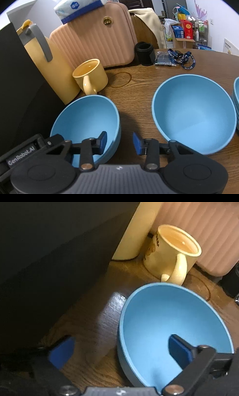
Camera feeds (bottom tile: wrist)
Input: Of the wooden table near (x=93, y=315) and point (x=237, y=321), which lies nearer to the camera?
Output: The wooden table near (x=93, y=315)
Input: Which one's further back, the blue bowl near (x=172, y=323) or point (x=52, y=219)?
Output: The blue bowl near (x=172, y=323)
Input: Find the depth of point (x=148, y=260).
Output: Approximately 33.9 centimeters
